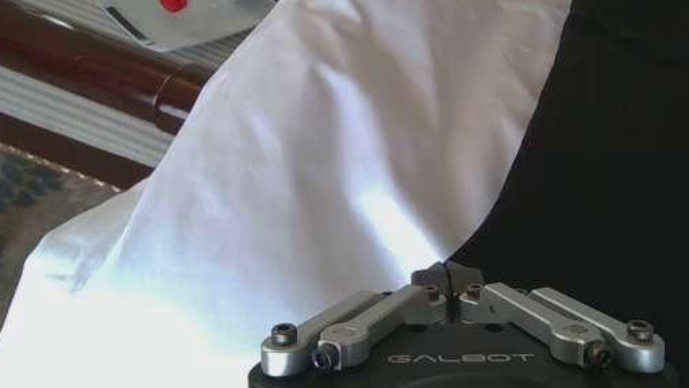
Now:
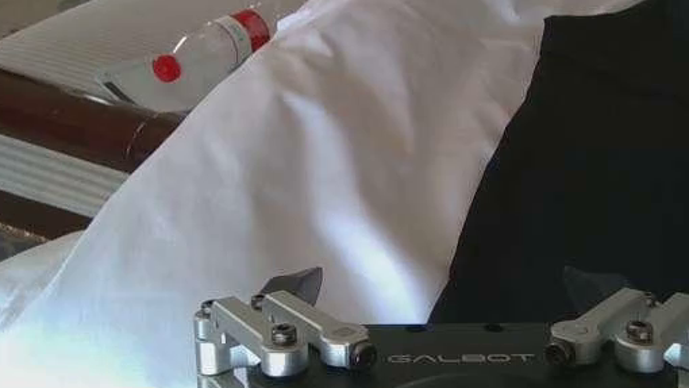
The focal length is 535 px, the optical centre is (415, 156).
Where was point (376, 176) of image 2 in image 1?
[405, 155]
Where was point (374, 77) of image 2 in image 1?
[402, 47]
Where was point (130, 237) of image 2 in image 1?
[182, 212]
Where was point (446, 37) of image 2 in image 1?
[468, 1]
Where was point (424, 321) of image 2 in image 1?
hidden
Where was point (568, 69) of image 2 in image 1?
[584, 45]
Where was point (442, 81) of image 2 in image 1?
[464, 51]
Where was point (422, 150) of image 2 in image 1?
[445, 126]
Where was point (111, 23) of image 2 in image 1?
out of view
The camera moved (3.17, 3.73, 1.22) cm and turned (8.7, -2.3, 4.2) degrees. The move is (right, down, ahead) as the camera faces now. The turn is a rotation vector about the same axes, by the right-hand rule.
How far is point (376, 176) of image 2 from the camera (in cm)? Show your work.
Match in image 1: (405, 155)
Lens distortion: small
Corrected for the turn = (405, 155) rotated by (-8.7, 2.3, -4.2) degrees = (429, 237)
Shift in y = 237 - 176 = 61 px
Pixels from centre = 237 - 156 = 81 px
Depth = (focal length · move down - pixels from centre · move ahead) / shift = (535 · 3.73 - 81 · 1.22) / 61 = (1995.55 - 98.82) / 61 = 1896.73 / 61 = 31.1 cm
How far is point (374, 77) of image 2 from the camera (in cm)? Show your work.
Match in image 1: (402, 47)
Lens distortion: small
Corrected for the turn = (402, 47) rotated by (-8.7, 2.3, -4.2) degrees = (419, 130)
Shift in y = 130 - 77 = 53 px
Pixels from centre = 130 - 156 = -26 px
Depth = (focal length · move down - pixels from centre · move ahead) / shift = (535 · 3.73 - (-26) · 1.22) / 53 = (1995.55 - (-31.72)) / 53 = 2027.27 / 53 = 38.3 cm
